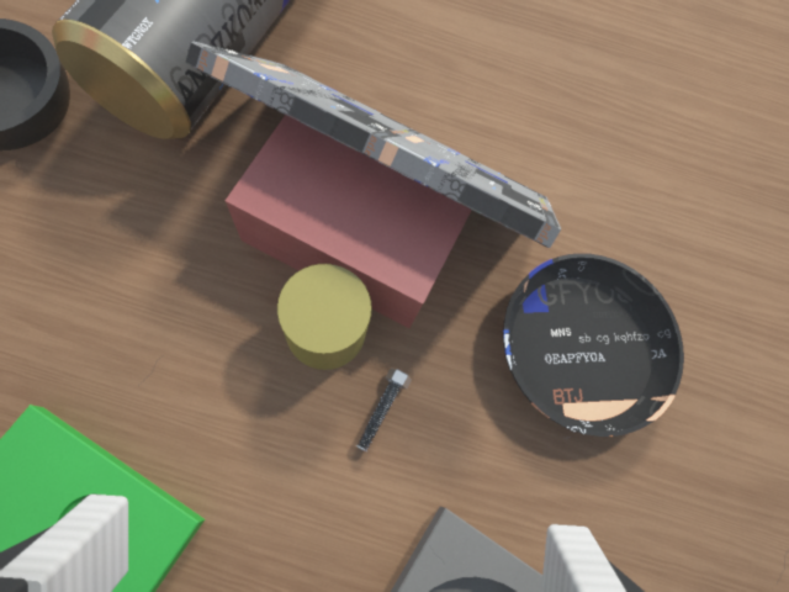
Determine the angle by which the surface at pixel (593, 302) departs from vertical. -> 90 deg
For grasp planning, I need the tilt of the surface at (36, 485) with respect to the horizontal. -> 0 deg
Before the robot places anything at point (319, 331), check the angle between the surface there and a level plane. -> 0 deg
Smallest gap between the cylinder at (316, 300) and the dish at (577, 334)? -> 2 in
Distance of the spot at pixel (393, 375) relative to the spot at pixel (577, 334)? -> 3 in
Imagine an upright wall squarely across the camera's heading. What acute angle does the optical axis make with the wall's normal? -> 72 deg
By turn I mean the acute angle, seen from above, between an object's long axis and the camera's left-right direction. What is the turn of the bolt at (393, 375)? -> 62 deg
